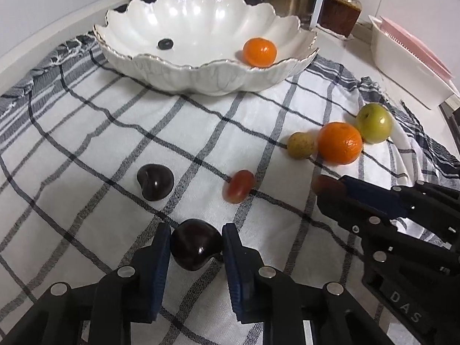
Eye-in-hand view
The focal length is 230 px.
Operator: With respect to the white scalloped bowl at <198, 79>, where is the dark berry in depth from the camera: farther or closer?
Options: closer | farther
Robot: farther
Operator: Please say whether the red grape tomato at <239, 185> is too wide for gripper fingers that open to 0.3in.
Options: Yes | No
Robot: Yes
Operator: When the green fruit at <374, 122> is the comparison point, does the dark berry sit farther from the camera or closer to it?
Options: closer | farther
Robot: farther
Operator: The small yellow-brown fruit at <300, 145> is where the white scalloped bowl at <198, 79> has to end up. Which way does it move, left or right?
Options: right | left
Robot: right
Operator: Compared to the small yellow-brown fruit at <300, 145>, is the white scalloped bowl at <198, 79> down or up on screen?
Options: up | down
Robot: up
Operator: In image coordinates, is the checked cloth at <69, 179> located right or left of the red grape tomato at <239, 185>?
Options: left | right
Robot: left
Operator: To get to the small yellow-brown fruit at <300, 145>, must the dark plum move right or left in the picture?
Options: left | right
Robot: right
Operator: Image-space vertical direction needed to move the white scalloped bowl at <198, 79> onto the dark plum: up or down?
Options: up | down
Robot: down
